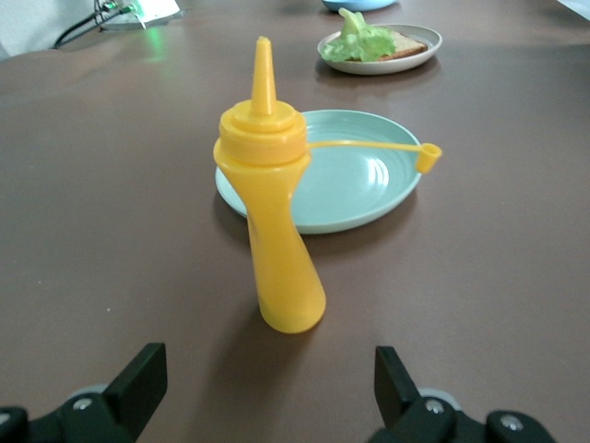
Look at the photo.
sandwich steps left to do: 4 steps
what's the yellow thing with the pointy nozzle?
a squeeze bottle
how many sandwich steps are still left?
there are 4 steps left.
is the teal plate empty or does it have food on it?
empty
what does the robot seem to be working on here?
it looks like it's making a sandwich.
how far forward along the gripper's pointing direction is the yellow bottle at (x=272, y=221) relative to the finger tips
approx. 9mm
